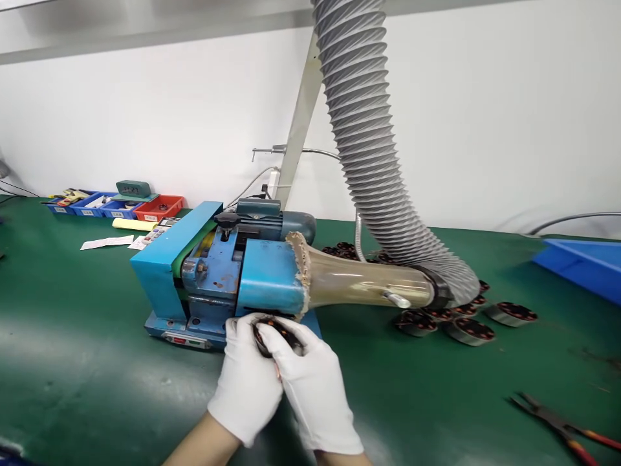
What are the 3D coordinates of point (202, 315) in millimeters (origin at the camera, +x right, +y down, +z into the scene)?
(-153, 175, 284)

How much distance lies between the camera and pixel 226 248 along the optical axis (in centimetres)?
30.4

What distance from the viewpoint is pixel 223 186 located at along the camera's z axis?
74.4 cm

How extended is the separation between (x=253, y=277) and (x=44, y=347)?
412 millimetres

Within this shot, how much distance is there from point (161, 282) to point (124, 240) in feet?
1.477

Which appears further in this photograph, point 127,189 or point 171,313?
point 127,189

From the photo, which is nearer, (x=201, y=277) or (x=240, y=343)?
(x=240, y=343)

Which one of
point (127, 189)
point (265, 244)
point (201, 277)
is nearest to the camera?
point (201, 277)

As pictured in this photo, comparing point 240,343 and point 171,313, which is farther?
point 171,313

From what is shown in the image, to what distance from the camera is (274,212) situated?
46.3cm

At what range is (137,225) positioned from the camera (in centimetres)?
51.0

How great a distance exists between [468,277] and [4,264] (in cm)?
98.9

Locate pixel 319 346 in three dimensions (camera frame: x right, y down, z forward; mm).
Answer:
(7, 153, 239)

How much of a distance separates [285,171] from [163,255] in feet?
1.736

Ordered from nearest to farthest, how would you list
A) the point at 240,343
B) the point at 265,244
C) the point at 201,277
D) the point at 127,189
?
1. the point at 240,343
2. the point at 201,277
3. the point at 265,244
4. the point at 127,189

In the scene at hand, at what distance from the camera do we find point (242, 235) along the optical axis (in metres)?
0.428

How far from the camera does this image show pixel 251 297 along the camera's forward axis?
242 millimetres

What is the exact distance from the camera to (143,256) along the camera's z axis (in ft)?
0.584

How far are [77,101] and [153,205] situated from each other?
1.740 feet

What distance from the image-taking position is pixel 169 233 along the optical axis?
0.250 metres

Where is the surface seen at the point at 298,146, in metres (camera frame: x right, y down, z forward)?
(-0.027, -0.303, 0.582)

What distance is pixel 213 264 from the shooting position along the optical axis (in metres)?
0.269

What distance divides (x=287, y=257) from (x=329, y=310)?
0.267 m
